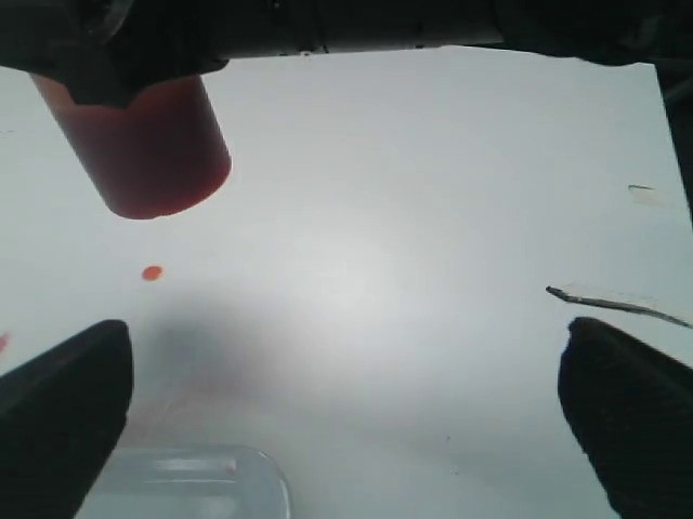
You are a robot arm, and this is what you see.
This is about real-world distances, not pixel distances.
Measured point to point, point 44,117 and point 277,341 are 34.2 cm apart.
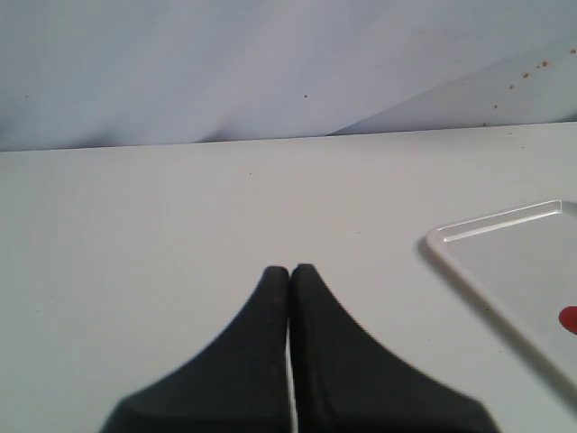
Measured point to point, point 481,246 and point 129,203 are 39.9 cm apart.
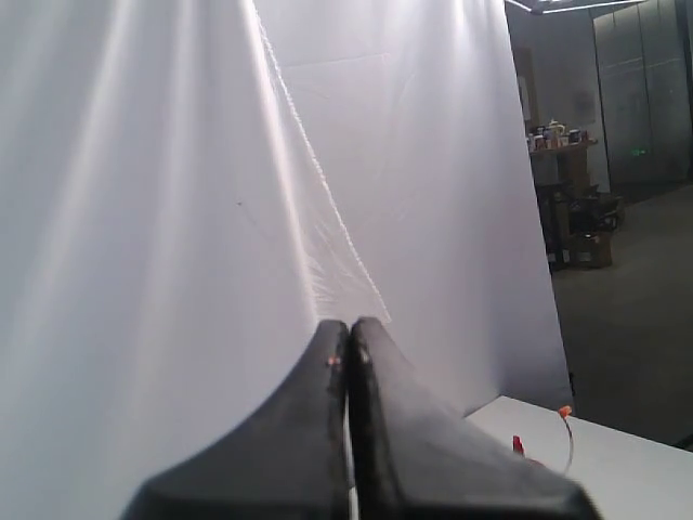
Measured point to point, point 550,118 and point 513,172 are 291.2 cm apart.
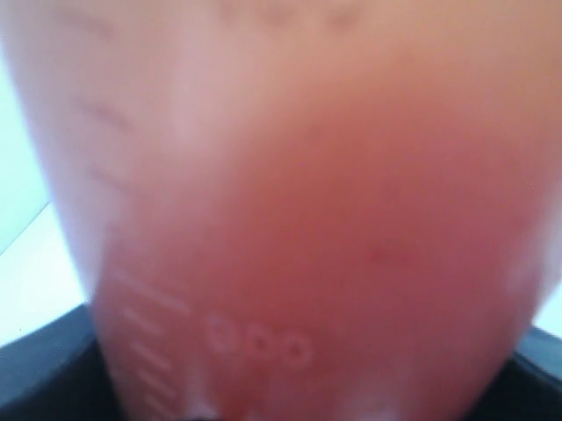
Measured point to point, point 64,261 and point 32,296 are 4.6 cm apart.
